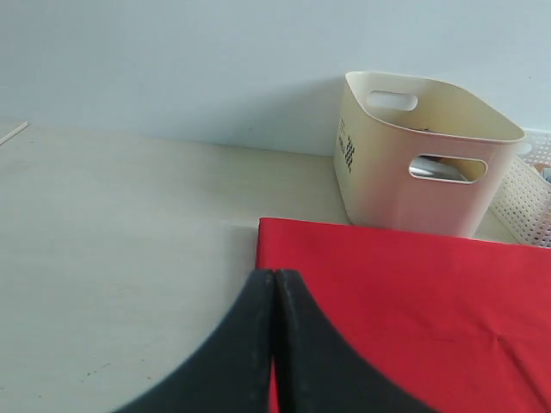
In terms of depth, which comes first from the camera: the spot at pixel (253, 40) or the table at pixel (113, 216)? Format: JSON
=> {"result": "table at pixel (113, 216)"}
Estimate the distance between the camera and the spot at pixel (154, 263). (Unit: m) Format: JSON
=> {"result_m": 0.421}
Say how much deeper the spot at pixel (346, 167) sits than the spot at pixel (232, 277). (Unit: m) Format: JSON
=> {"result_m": 0.130}
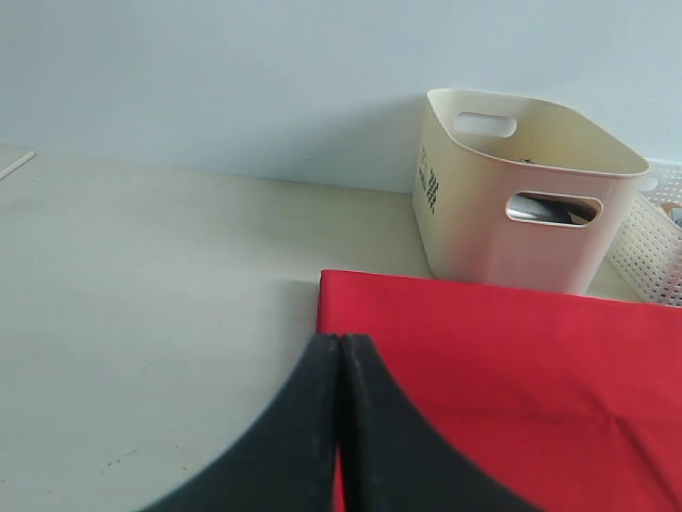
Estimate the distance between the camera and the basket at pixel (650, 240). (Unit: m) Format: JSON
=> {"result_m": 0.539}
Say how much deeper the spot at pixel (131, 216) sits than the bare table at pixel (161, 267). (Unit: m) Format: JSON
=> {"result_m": 0.077}
